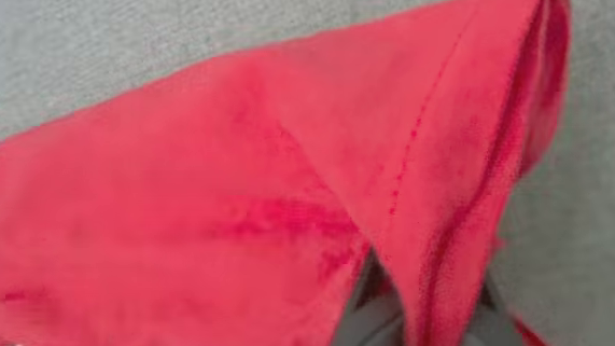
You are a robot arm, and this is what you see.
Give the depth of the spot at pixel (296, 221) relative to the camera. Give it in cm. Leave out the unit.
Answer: 18
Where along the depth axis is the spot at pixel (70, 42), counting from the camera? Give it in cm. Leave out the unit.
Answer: 25
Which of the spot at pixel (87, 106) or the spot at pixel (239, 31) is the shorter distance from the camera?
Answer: spot at pixel (239, 31)
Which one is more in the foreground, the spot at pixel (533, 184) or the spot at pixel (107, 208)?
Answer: spot at pixel (533, 184)
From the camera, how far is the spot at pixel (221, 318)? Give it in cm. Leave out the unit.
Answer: 20
